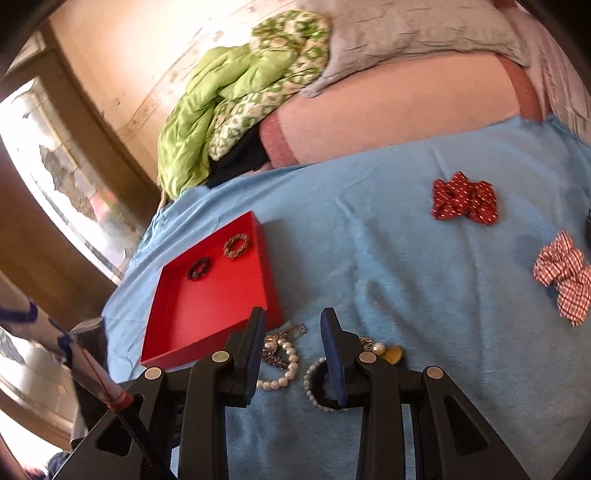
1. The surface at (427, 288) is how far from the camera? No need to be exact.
About 8 inches.
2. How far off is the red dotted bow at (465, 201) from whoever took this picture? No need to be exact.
Its depth is about 8 inches.
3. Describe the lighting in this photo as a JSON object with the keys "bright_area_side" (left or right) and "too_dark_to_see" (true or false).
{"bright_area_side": "left", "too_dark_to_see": false}
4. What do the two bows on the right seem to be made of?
They seem to be made of fabric.
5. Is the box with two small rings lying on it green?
No, it's red.
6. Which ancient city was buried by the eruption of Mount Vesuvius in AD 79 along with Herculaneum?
Pompeii
